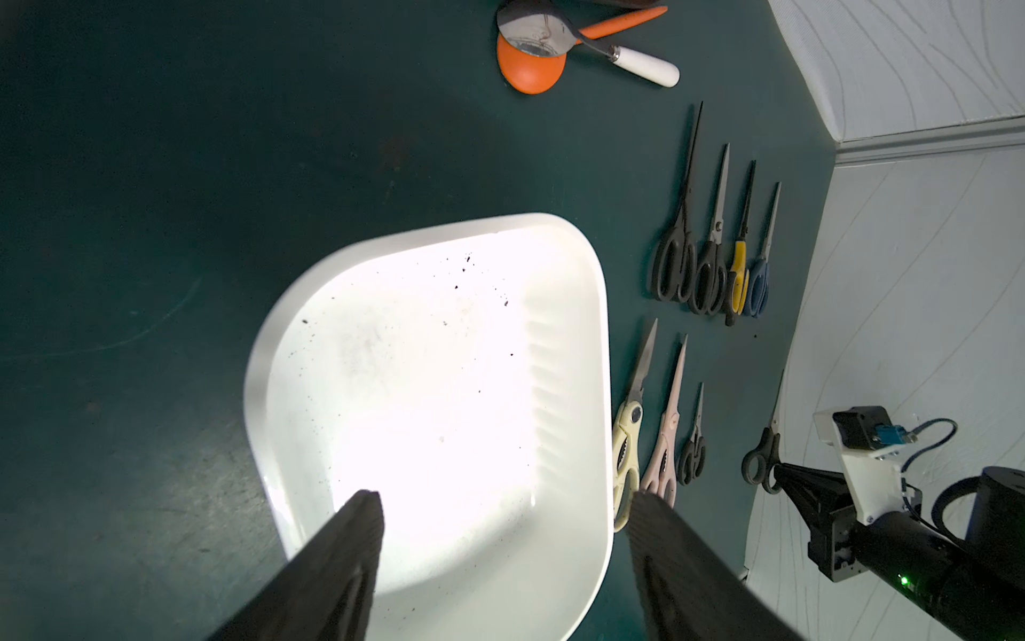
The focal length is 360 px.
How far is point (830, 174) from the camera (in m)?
0.578
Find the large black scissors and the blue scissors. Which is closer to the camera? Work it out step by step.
Large black scissors: at (674, 255), depth: about 32.1 cm
Blue scissors: at (756, 301), depth: about 44.3 cm
Comparison: 32.1 < 44.3
Closer: large black scissors
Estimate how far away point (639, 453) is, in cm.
35.7
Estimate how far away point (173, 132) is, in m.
0.129
